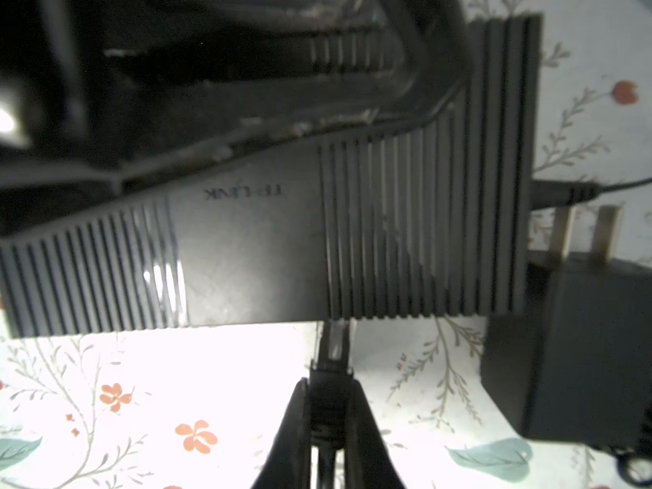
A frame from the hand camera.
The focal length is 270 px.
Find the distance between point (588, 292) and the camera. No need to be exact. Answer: 7 cm from the camera.
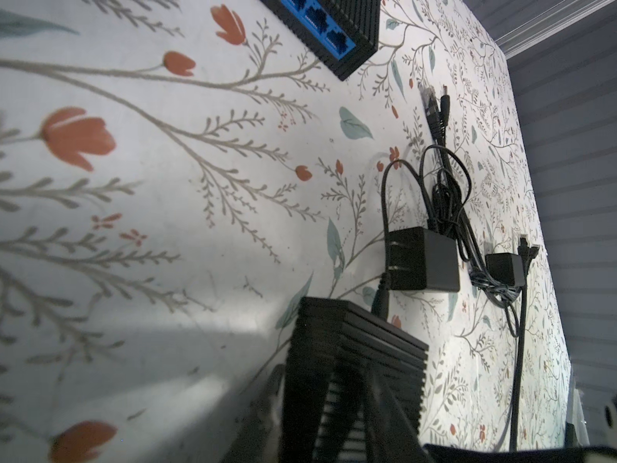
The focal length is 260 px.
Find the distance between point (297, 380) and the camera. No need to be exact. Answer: 10 cm from the camera.
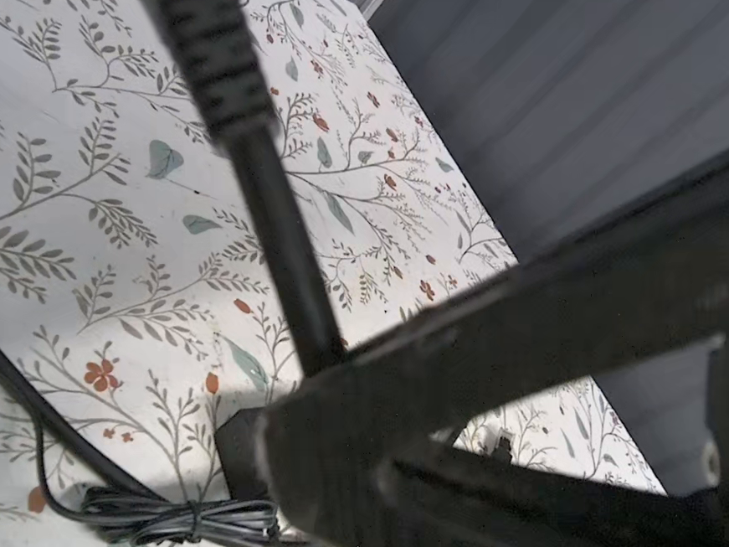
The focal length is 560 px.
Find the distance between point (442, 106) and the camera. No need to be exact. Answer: 69 cm from the camera.
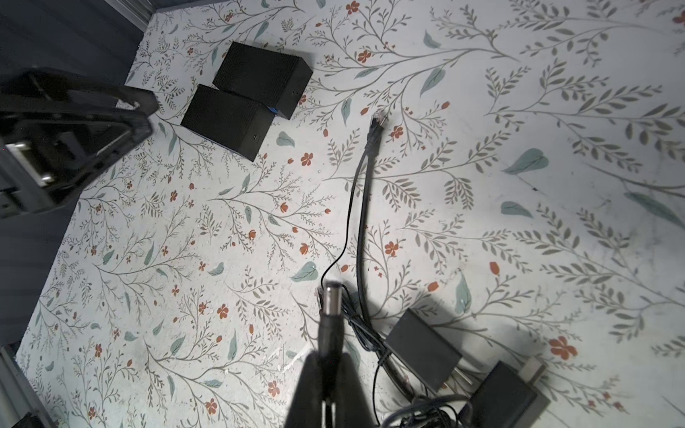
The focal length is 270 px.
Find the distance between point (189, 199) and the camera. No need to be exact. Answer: 39 cm from the camera.
